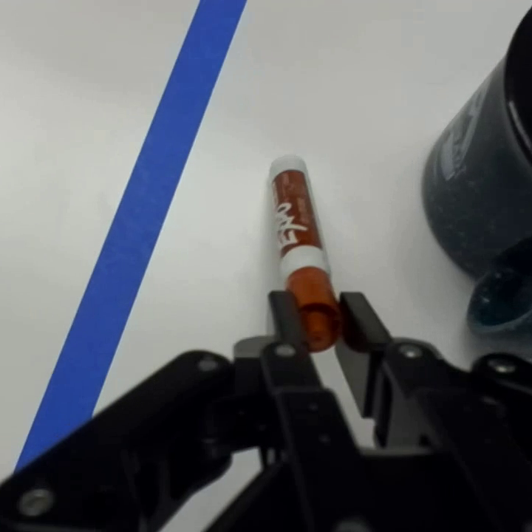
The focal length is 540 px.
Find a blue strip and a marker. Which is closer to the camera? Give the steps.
Blue strip: pixel (85, 359), depth: about 24.6 cm
Marker: pixel (305, 267), depth: about 17.8 cm
Compare the depths: 17.8 < 24.6
Closer to the camera: marker
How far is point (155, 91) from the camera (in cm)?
27.6
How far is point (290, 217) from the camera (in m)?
0.21
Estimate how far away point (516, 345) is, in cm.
19.9
